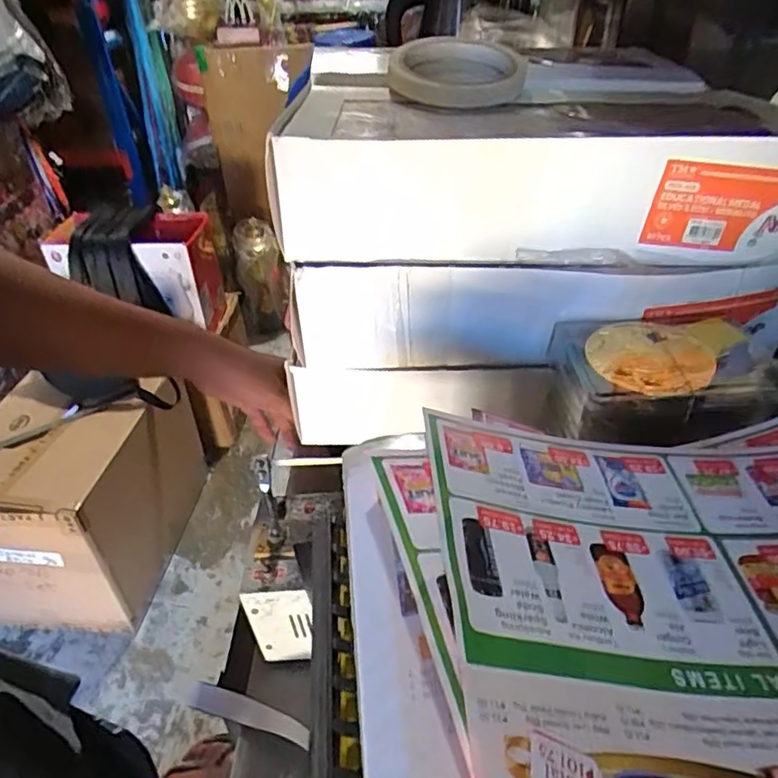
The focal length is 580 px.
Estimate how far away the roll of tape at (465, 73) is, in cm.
41.8
